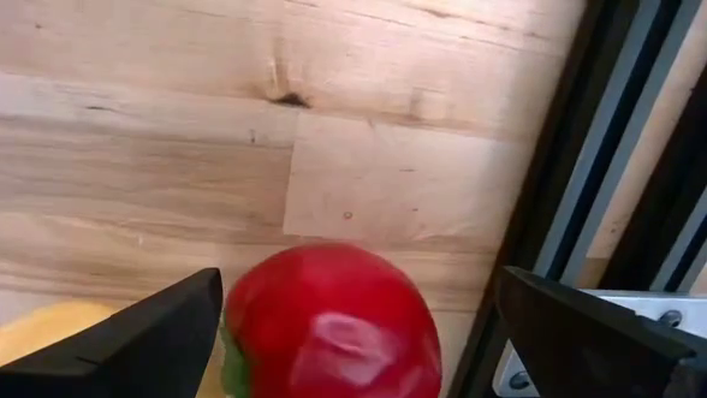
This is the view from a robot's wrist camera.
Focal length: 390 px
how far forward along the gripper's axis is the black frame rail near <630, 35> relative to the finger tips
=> 3.0 centimetres.
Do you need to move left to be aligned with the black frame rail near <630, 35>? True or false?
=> false
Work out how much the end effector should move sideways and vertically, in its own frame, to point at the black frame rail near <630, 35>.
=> Right: 7.8 centimetres, up: 6.6 centimetres.
